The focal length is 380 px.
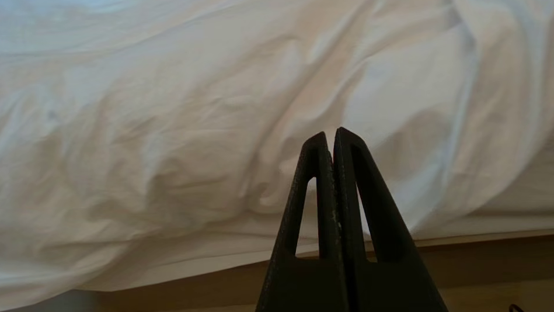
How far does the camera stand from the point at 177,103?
0.365m

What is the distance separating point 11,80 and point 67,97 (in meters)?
0.089

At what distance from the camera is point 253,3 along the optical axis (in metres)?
0.414

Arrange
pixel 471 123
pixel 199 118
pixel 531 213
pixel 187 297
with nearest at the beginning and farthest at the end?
pixel 471 123, pixel 199 118, pixel 531 213, pixel 187 297

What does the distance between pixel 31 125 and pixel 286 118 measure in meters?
0.248

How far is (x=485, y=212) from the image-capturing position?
19.03 inches

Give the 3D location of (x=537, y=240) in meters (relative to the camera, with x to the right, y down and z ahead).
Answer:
(0.410, 0.133, 0.573)

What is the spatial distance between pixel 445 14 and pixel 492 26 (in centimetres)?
5.4

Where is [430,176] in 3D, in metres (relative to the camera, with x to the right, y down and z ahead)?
(0.138, 0.018, 0.334)

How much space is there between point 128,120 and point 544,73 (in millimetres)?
379

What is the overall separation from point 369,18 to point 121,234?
0.342m

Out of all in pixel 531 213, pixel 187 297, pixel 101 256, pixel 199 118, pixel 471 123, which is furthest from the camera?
pixel 187 297

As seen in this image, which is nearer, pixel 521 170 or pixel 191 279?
pixel 521 170

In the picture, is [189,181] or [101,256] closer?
[189,181]

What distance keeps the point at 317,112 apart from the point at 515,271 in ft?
1.734

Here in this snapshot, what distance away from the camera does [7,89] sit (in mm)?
408

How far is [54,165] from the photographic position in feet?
1.259

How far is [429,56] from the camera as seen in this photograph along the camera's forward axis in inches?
13.60

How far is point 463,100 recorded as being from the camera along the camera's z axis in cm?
31.8

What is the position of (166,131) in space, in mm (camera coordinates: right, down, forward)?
(-103, -23, 363)

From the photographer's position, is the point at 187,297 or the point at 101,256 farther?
the point at 187,297

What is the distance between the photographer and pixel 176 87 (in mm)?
367

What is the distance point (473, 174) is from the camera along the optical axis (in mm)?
326
